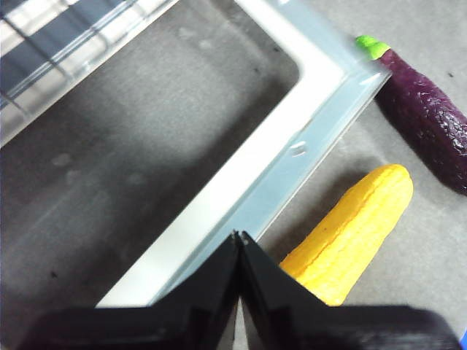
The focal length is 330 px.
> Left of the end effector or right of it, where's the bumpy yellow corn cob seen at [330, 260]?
Right.
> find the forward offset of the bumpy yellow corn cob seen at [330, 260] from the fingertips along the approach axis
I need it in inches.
2.6 in.
